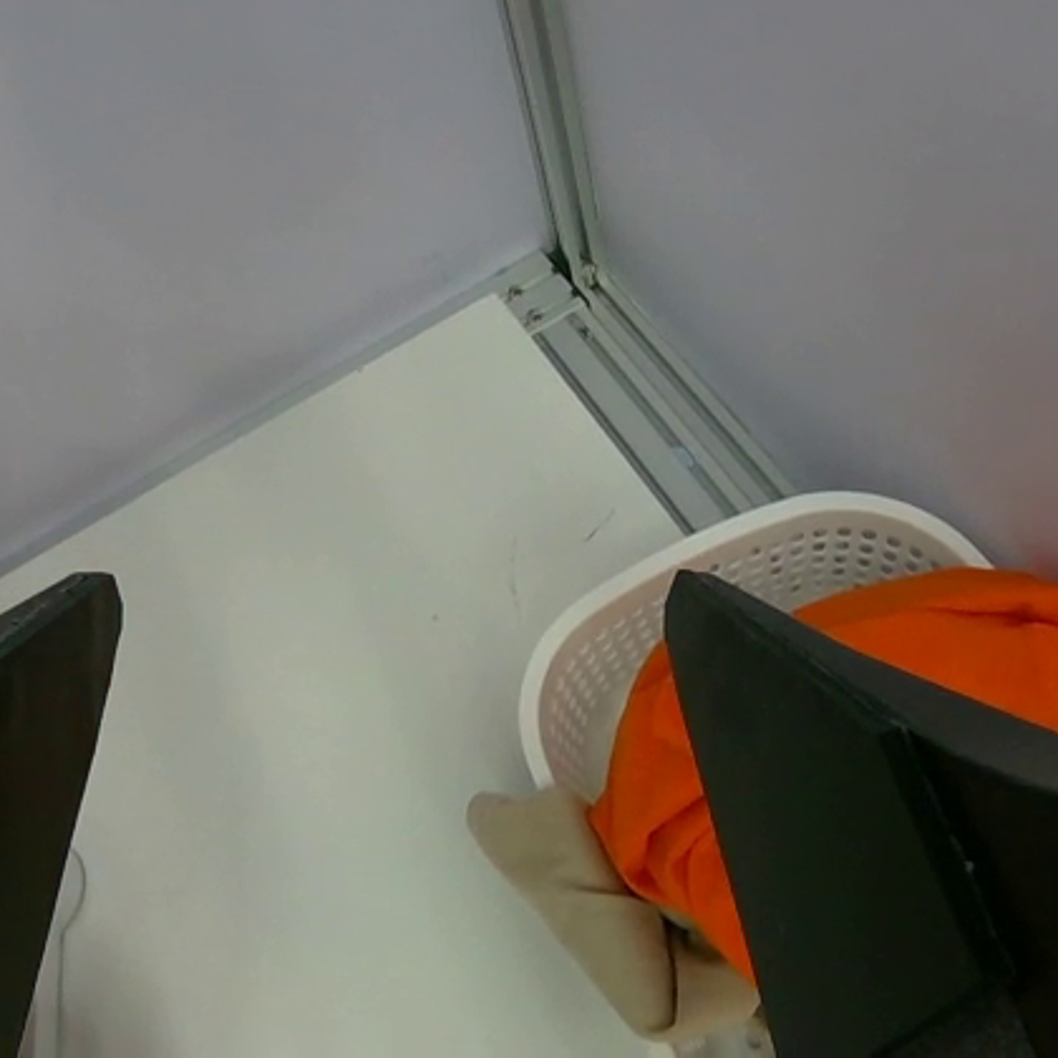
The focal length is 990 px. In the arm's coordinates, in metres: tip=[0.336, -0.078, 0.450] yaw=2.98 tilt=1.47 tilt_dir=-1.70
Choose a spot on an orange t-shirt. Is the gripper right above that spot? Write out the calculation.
Orange t-shirt: at (1046, 653)
Spot straight below the gripper: (630, 934)
Offset right in the picture: about 0.181 m
Offset up in the picture: about 0.086 m
Picture right, in the arm's axes = (cos(yaw), sin(yaw)) = (cos(2.98), sin(2.98)) = (-0.987, 0.161)
Picture up, in the arm's axes = (-sin(yaw), cos(yaw)) = (-0.161, -0.987)
Move = offset right * picture right + offset up * picture up = 0.181 * (-0.987, 0.161) + 0.086 * (-0.161, -0.987) = (-0.192, -0.056) m
Goal = tip + move = (0.336, -0.078) + (-0.192, -0.056) = (0.144, -0.134) m
Length of the move = sqrt((-0.192)^2 + (-0.056)^2) = 0.200 m
Lined up (within 0.02 m)? 0.200 >= 0.02, so no
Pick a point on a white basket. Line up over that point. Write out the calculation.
White basket: at (794, 552)
Spot straight below the gripper: (630, 934)
Offset right in the picture: about 0.109 m
Offset up in the picture: about 0.185 m
Picture right, in the arm's axes = (cos(yaw), sin(yaw)) = (cos(2.98), sin(2.98)) = (-0.987, 0.161)
Picture up, in the arm's axes = (-sin(yaw), cos(yaw)) = (-0.161, -0.987)
Move = offset right * picture right + offset up * picture up = 0.109 * (-0.987, 0.161) + 0.185 * (-0.161, -0.987) = (-0.137, -0.165) m
Goal = tip + move = (0.336, -0.078) + (-0.137, -0.165) = (0.199, -0.243) m
Length of the move = sqrt((-0.137)^2 + (-0.165)^2) = 0.214 m
Lined up already (within 0.02 m)? 0.214 >= 0.02, so no
